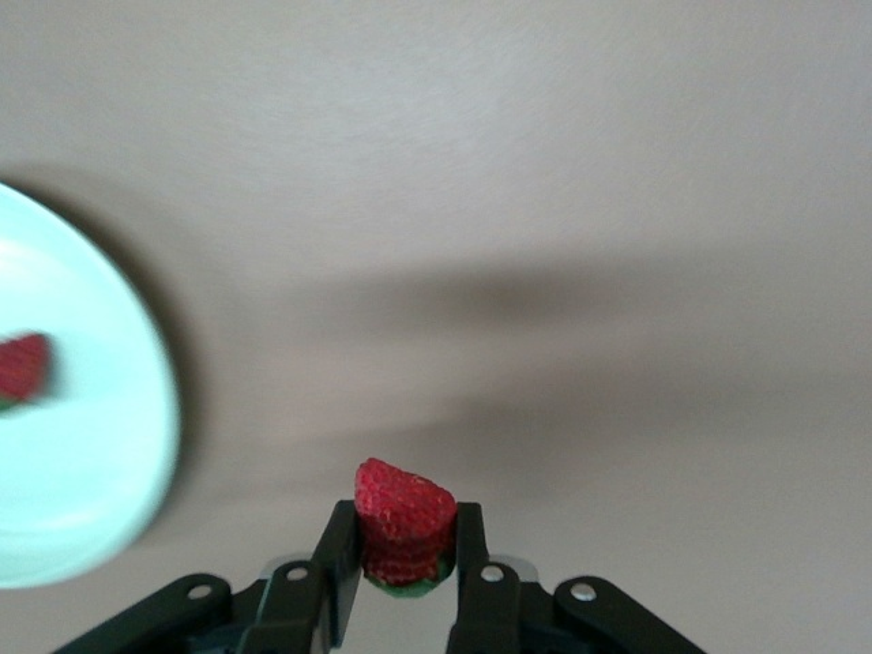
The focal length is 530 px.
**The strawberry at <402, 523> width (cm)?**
2.6 centimetres

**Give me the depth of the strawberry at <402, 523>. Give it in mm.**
137 millimetres

